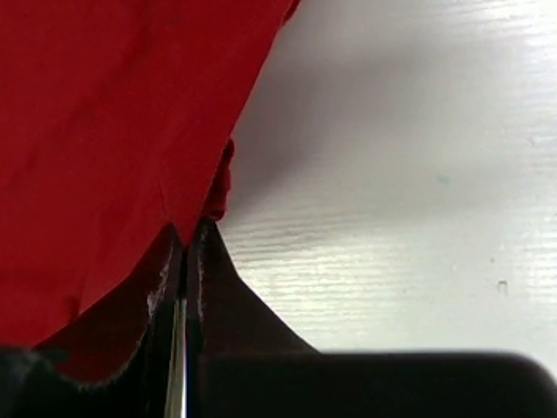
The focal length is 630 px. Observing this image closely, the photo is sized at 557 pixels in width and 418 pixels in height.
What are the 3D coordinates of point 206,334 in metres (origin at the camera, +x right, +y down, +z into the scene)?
(-0.009, 0.016, 0.082)

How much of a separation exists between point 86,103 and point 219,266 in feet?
0.628

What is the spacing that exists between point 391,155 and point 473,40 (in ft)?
0.167

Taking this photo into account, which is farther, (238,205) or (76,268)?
(76,268)

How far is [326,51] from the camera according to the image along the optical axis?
0.789 feet

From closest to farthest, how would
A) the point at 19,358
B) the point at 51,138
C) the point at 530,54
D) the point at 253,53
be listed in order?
the point at 19,358 → the point at 530,54 → the point at 253,53 → the point at 51,138

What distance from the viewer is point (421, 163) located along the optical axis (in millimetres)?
241

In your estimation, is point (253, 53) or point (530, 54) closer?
point (530, 54)

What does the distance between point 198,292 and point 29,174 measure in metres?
0.227

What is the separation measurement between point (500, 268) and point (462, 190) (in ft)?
0.104

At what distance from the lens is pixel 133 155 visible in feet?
0.912

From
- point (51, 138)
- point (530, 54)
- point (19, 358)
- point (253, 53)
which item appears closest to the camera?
point (19, 358)

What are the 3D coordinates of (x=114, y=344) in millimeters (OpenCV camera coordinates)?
(-20, 17, 78)

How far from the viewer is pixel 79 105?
0.911ft

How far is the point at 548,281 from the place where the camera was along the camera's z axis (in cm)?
23.8

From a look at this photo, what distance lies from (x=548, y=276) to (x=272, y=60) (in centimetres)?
12.9

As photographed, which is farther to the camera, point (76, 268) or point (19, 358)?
point (76, 268)

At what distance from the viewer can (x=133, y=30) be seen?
26.1cm

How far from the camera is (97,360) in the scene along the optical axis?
72 millimetres

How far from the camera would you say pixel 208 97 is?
0.859 feet

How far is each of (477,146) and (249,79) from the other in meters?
0.090

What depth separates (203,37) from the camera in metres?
0.258

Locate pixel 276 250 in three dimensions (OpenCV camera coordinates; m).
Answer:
(-0.002, 0.017, 0.266)
